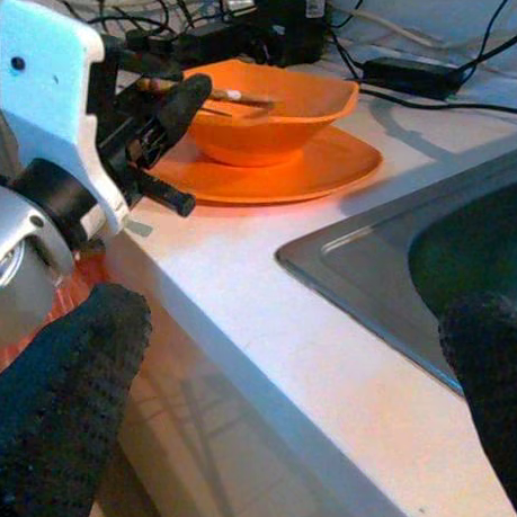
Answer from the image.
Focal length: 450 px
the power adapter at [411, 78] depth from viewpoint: 0.61 m
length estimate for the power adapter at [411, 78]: 0.13 m
